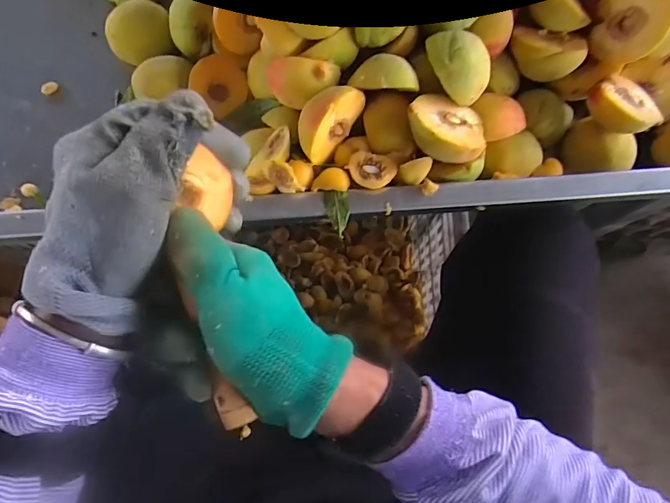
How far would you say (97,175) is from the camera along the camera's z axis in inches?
7.99

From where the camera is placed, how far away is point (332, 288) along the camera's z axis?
0.71m

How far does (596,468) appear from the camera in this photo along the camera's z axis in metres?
0.25

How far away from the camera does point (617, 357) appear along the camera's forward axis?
34.66 inches

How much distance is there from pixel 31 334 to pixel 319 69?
0.862 ft

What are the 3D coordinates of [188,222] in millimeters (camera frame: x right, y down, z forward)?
(-73, -14, 220)

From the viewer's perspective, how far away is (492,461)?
220 mm

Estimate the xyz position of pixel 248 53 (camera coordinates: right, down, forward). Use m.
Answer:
(-0.080, -0.183, 0.408)

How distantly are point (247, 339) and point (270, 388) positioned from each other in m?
0.03

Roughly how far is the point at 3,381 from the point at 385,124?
0.979ft

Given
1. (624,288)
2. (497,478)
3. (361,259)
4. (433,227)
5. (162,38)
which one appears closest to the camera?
(497,478)

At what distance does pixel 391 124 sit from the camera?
0.36 metres

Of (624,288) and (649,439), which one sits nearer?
(649,439)

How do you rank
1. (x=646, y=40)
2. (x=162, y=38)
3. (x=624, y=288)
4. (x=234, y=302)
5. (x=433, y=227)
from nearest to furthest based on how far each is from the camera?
(x=234, y=302) → (x=646, y=40) → (x=162, y=38) → (x=433, y=227) → (x=624, y=288)

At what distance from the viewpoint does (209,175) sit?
25.1 centimetres

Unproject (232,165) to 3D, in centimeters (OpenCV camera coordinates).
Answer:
(-6.0, -5.0, 25.9)

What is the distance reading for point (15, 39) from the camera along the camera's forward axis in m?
0.44

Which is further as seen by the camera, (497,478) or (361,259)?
(361,259)

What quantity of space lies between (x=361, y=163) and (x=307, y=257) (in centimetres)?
40.1

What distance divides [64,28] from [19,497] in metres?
0.44

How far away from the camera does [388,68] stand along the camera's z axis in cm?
33.6

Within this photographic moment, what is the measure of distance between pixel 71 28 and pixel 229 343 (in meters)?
0.44

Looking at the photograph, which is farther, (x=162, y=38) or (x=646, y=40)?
(x=162, y=38)
